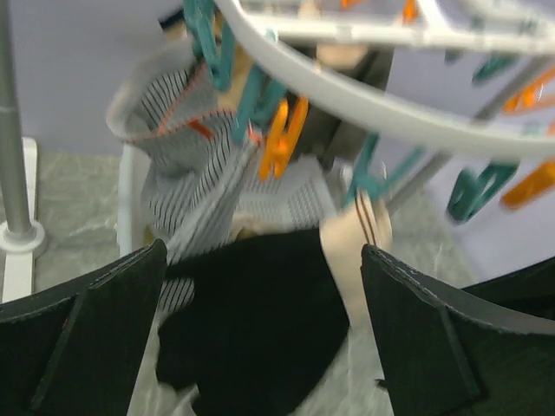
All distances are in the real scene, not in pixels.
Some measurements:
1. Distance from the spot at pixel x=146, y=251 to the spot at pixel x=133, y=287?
0.7 in
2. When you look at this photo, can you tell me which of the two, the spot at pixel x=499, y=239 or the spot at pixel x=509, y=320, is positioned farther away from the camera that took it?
the spot at pixel x=499, y=239
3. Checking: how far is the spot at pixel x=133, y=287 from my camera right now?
4.6 in
